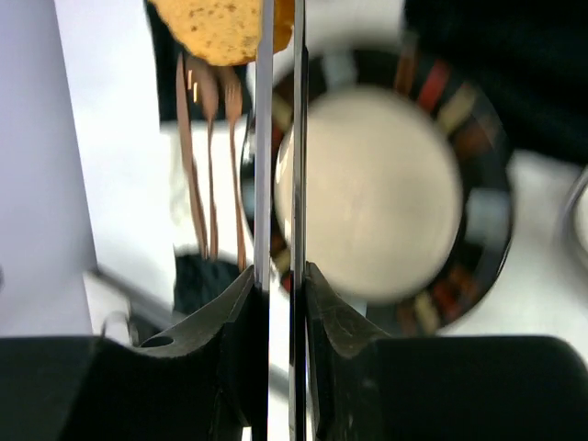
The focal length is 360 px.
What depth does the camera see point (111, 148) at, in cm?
54.0cm
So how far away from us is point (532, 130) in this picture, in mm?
192mm
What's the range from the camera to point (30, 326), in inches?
26.8in
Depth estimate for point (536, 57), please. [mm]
183mm
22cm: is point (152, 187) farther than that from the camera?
yep
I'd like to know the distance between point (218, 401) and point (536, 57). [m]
0.213m
